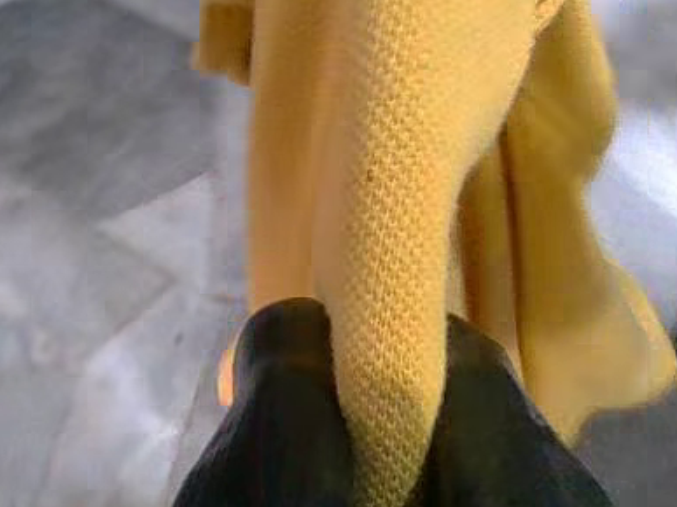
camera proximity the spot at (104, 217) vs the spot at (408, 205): The spot at (408, 205)
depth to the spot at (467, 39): 7.4 cm
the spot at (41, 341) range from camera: 83.4 cm
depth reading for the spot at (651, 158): 86.5 cm
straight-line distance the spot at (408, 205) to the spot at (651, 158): 88.6 cm
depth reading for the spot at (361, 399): 6.4 cm
